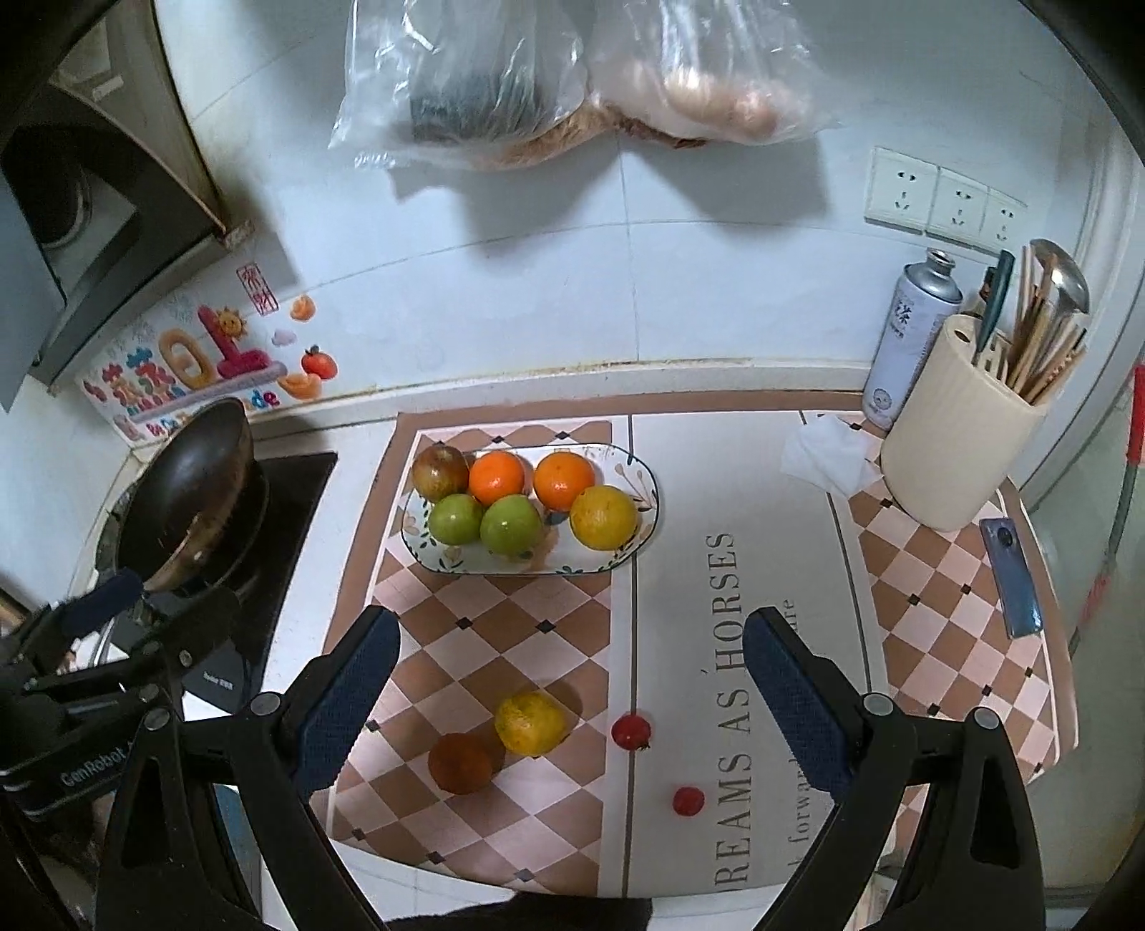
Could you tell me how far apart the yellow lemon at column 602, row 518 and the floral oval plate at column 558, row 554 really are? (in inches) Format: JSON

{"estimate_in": 2.8}

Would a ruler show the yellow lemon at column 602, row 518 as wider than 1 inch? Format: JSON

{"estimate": true}

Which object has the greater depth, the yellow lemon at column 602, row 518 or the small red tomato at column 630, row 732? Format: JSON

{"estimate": "yellow lemon"}

